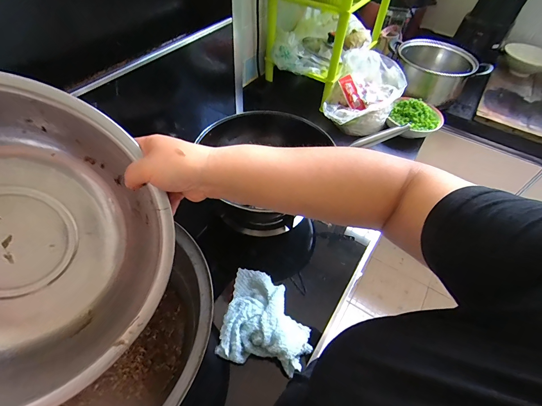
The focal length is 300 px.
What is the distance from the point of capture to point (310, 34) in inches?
43.87

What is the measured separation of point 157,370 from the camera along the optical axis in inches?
16.49

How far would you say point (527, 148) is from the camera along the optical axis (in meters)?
0.982

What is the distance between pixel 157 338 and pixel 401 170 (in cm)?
41.1

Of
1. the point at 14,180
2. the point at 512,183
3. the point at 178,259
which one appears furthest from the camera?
the point at 512,183

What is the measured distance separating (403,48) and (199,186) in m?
1.086

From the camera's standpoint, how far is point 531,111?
38.92 inches

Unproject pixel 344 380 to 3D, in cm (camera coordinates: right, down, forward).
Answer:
(6.2, 15.0, 25.2)

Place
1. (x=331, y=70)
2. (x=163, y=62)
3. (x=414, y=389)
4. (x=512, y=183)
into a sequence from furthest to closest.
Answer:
(x=512, y=183), (x=331, y=70), (x=163, y=62), (x=414, y=389)

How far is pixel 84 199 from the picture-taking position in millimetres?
350

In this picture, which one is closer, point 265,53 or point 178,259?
point 178,259

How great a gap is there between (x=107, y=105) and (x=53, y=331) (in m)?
0.664

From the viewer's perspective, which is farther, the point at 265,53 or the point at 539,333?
the point at 265,53

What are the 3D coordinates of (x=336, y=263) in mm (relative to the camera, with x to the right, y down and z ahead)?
(164, 152, 743)

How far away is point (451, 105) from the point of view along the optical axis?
3.324 feet

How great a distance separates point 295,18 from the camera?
1072mm

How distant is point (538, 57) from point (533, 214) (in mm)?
1410

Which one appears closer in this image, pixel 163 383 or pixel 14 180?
pixel 14 180

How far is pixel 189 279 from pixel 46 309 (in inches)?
7.49

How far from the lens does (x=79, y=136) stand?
32.5 centimetres

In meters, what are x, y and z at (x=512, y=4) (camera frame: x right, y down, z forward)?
(0.796, -0.655, 0.979)

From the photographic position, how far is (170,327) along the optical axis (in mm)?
458

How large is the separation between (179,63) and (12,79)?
0.639 m
